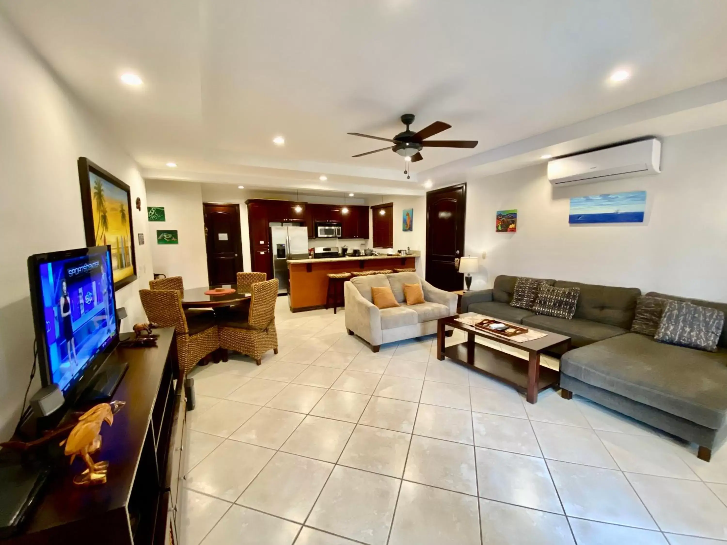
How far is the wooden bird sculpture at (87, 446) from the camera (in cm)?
81.5
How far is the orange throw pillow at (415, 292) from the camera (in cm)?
412.5
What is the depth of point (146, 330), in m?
2.000
